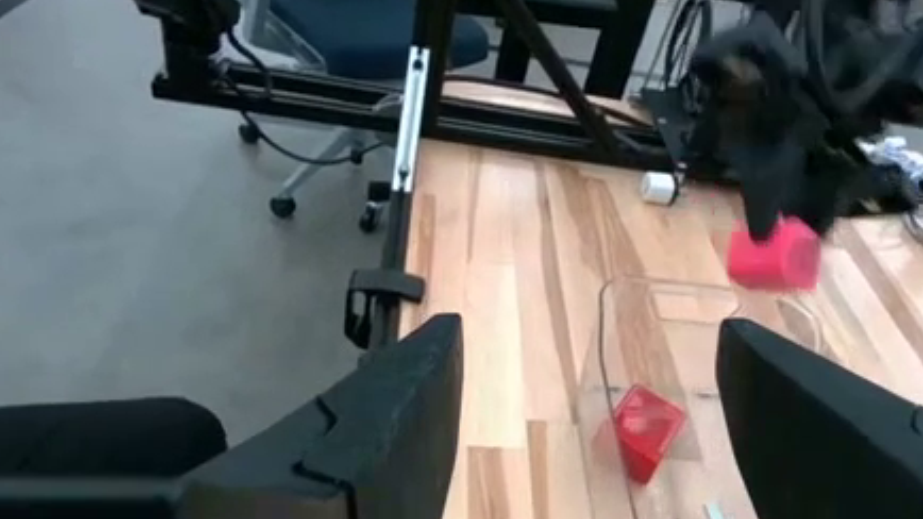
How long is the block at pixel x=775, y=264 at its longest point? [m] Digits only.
0.052
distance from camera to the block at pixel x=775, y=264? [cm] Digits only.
39.5
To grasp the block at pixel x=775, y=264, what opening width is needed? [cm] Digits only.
3.6
